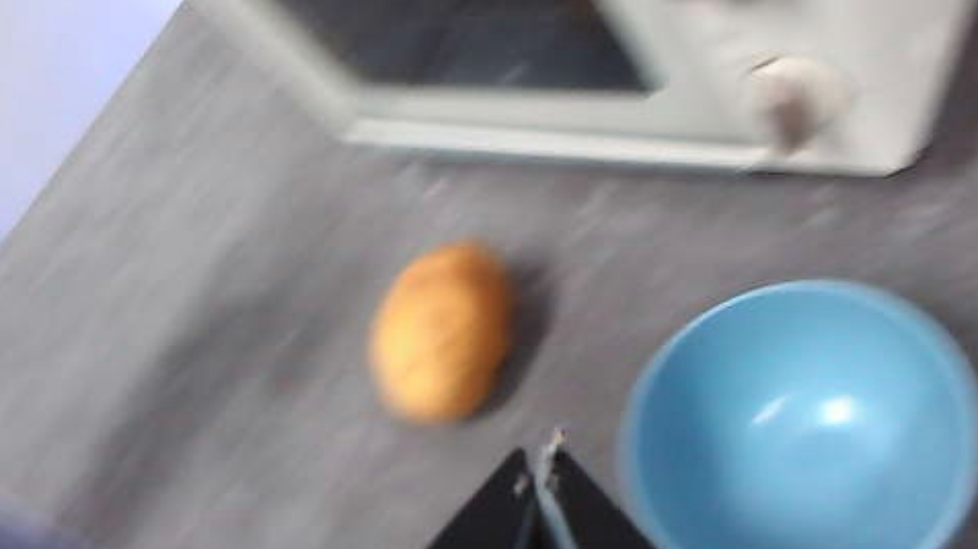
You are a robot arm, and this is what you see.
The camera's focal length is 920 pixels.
Right or left: which way to slide the gripper toward the blue bowl seen at (806, 428)?
Right
Say whether the potato seen at (442, 327) is less than 71 cm from the pincer tips. Yes or no?
Yes
How far ahead, along the approach direction, is the blue bowl seen at (806, 428) from the gripper fingers?
About 21.3 cm
